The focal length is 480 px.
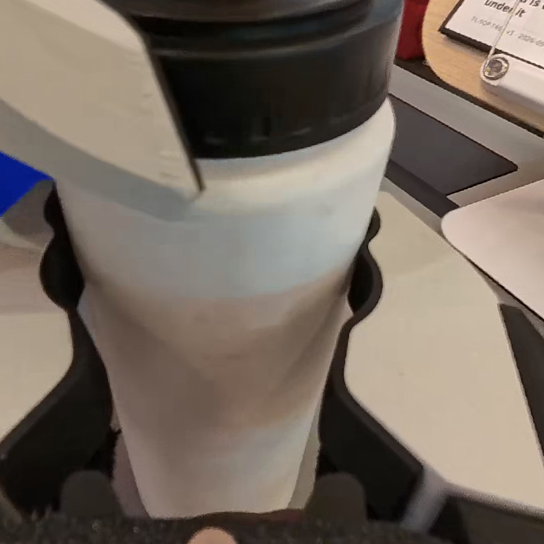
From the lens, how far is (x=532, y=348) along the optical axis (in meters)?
0.09

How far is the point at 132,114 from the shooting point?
5.6cm

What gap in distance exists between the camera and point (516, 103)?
247 millimetres

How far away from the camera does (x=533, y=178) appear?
428mm

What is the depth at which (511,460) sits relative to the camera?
6.9 centimetres

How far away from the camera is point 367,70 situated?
0.07 meters

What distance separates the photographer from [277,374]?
11.2cm

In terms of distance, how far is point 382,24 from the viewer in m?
0.07

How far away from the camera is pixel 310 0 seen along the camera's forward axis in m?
0.07

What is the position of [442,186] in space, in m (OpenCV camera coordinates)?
(0.137, -0.075, 0.408)

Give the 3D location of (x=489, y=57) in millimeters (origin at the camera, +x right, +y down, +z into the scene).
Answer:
(109, -111, 248)
